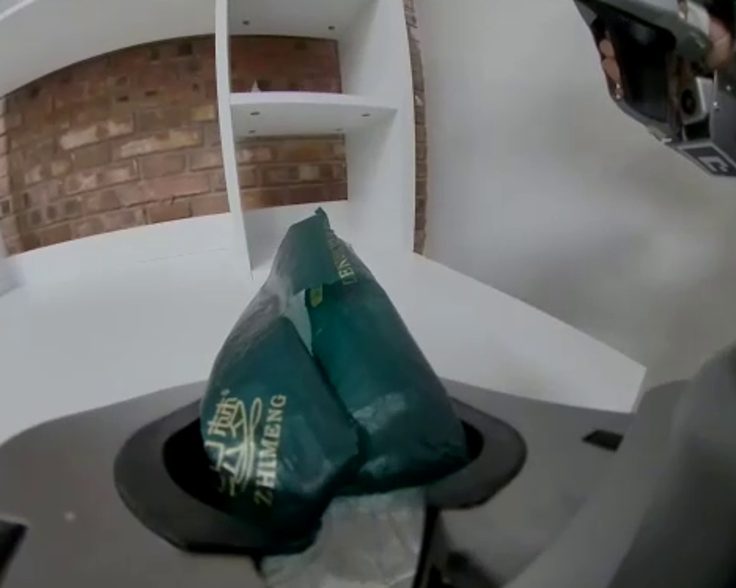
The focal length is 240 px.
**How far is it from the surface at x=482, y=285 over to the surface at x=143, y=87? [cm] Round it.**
Close to 82 cm.

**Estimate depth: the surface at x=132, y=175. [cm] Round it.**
Its depth is about 35 cm.

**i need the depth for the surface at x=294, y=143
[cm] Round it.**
Somewhere near 52 cm.

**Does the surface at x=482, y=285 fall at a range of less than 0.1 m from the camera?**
Nope

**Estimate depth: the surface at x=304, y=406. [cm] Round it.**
Around 7 cm.

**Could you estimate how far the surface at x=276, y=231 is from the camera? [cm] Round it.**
Close to 51 cm.

